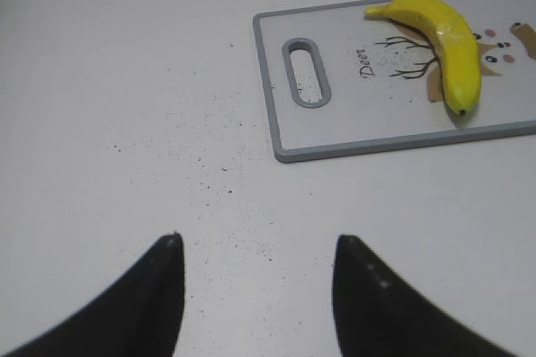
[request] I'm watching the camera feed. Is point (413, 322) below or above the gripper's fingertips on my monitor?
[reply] below
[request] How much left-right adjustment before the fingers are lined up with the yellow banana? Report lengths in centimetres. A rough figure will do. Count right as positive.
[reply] 19
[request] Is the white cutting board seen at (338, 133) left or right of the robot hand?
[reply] right
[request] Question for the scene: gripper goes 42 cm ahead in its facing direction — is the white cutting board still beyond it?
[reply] nope
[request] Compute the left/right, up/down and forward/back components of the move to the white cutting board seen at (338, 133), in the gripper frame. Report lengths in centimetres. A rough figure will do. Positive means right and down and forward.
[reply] (8, 6, 30)
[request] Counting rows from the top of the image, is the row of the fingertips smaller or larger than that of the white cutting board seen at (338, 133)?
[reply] larger
